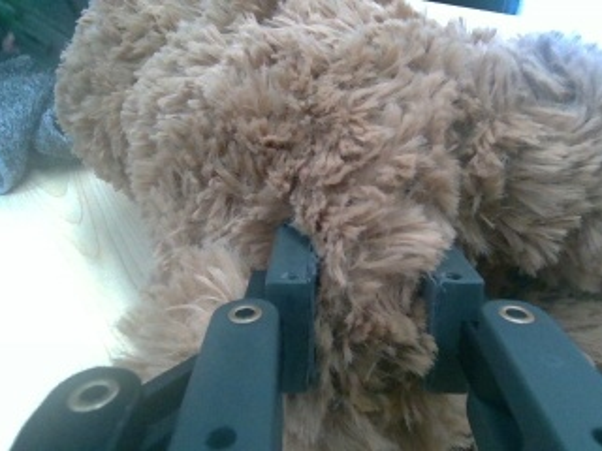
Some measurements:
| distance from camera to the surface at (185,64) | 0.116 m. |
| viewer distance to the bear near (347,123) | 0.087 m. |
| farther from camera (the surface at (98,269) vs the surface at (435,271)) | The surface at (98,269). |
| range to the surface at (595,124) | 0.082 m. |
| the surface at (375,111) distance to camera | 0.086 m. |
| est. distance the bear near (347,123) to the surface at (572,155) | 0.048 m. |
